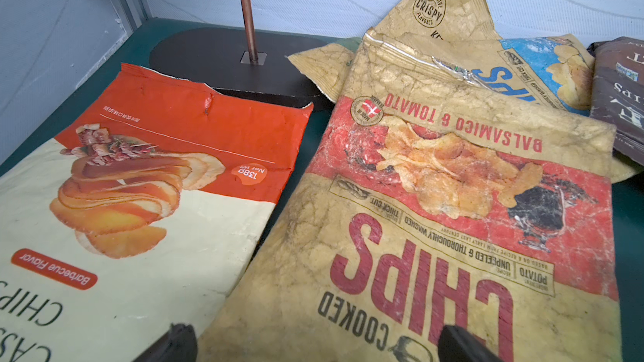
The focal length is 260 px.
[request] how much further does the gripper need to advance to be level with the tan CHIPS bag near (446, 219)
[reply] Something like 8.9 centimetres.
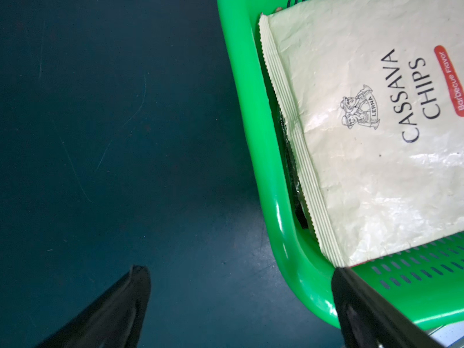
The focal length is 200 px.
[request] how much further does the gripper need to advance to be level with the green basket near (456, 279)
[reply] Something like 1.7 centimetres.
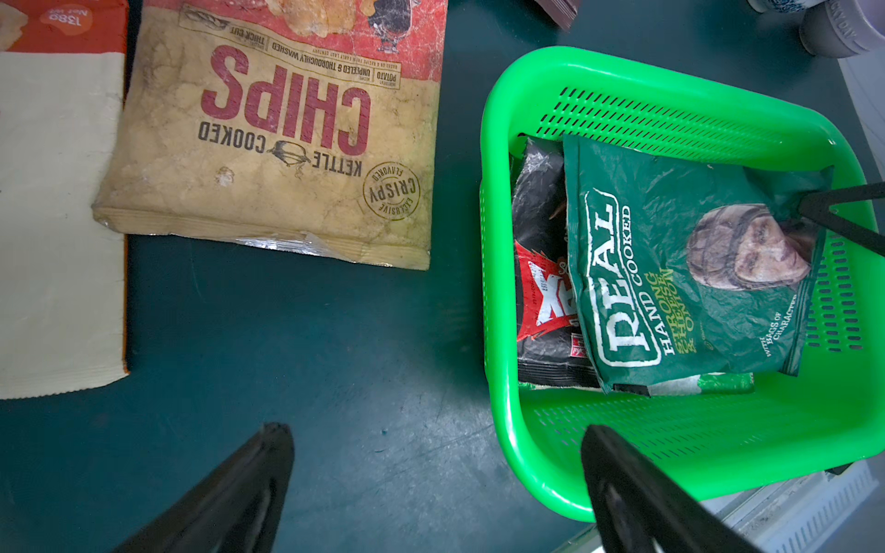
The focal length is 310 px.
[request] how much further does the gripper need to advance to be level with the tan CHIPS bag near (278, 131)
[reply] Something like 17.6 centimetres.
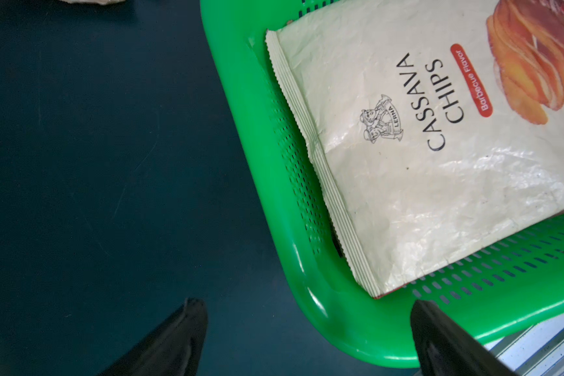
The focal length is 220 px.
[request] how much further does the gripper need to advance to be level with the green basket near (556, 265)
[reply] Something like 3.3 centimetres.
